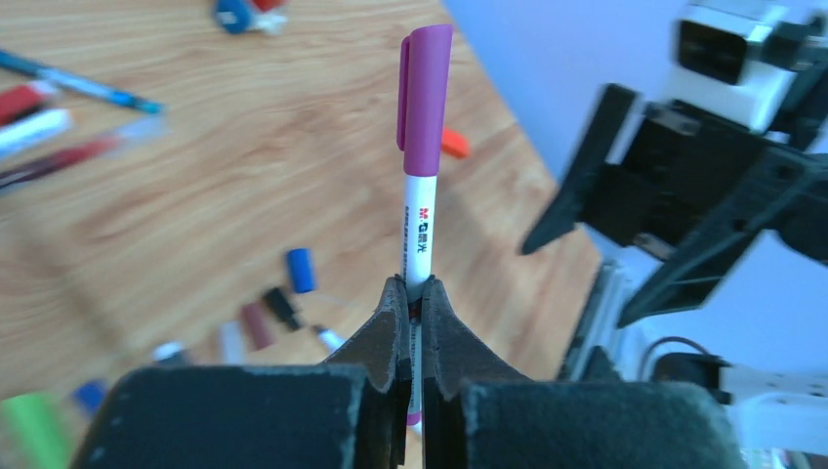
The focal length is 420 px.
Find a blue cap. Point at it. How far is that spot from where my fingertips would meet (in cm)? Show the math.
Where the fingertips would meet: pixel (417, 288), depth: about 14.9 cm
Blue cap: pixel (300, 263), depth: about 30.6 cm
Ahead = object depth - fingertip depth = 30.6 - 14.9 = 15.7 cm
Right of the fingertips: about -8.6 cm
Down from the fingertips: about 0.1 cm
Straight-line distance = sqrt(ahead^2 + right^2 + down^2) = sqrt(15.7^2 + (-8.6)^2 + 0.1^2) = 17.9 cm
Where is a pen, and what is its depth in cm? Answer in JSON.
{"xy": [427, 44], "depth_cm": 10.8}
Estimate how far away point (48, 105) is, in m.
0.236
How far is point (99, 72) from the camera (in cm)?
26.9
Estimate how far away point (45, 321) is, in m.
0.211
